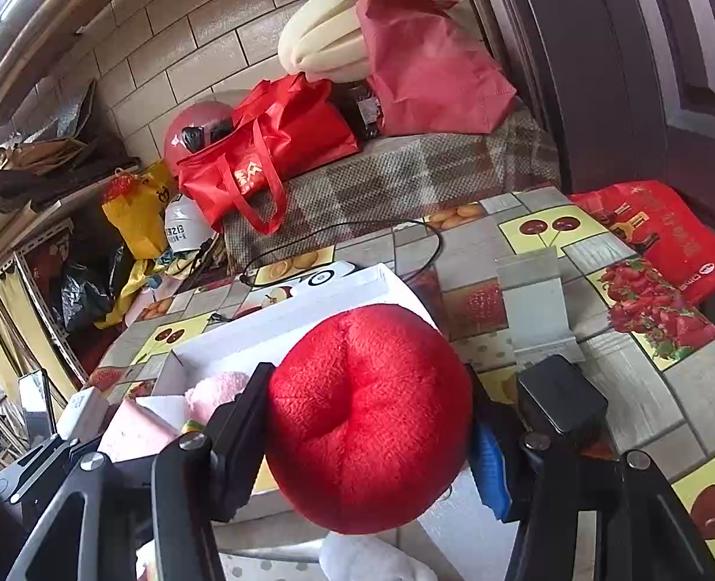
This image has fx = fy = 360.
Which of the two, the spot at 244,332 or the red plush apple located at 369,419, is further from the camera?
The spot at 244,332 is further away.
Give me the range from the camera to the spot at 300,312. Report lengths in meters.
It's 0.428 m away.
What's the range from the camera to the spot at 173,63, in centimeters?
Maybe 86.8 cm.
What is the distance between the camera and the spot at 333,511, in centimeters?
8.5 cm or so.
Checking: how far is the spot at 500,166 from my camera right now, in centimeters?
About 58.9 cm.
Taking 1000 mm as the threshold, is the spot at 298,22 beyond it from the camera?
no
